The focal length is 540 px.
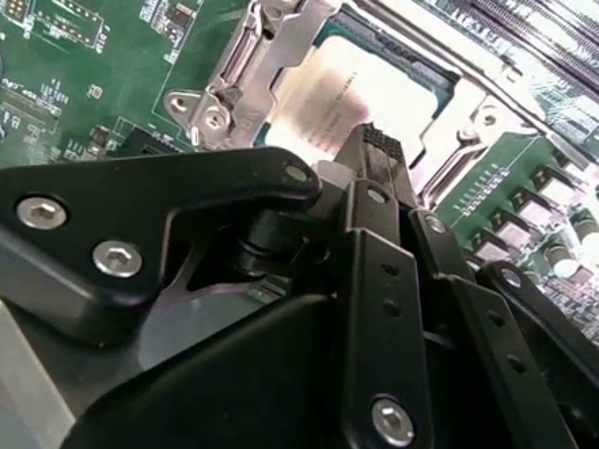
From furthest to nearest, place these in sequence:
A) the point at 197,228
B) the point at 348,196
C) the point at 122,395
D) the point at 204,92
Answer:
the point at 204,92, the point at 348,196, the point at 197,228, the point at 122,395

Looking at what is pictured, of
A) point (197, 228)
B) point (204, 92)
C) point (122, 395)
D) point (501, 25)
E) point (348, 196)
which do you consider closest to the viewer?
point (122, 395)

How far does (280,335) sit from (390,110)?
0.312 feet

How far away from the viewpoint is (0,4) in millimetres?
161

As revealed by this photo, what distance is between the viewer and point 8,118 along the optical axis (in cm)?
18.5

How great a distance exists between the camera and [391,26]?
0.479ft

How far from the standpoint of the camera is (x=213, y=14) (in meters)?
0.153

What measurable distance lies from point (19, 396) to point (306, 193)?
61 mm

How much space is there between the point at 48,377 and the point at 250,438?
0.026 metres

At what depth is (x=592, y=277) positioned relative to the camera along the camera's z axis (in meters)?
0.192

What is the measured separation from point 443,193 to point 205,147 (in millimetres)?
79

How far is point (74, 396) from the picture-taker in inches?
2.64

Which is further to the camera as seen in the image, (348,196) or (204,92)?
(204,92)

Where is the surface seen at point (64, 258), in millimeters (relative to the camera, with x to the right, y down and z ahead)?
(-30, 4, 70)

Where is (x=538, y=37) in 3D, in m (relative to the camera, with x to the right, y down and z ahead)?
(0.066, -0.052, 0.143)

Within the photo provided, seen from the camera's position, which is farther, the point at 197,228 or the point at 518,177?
the point at 518,177

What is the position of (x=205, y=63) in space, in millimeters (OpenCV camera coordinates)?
(-29, -50, 163)

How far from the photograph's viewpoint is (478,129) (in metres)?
0.158

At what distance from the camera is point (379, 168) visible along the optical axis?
140mm

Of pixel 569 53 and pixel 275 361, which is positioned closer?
pixel 275 361

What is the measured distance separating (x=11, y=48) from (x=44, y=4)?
20 millimetres

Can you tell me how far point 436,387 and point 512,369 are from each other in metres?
0.012

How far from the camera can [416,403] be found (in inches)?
2.73
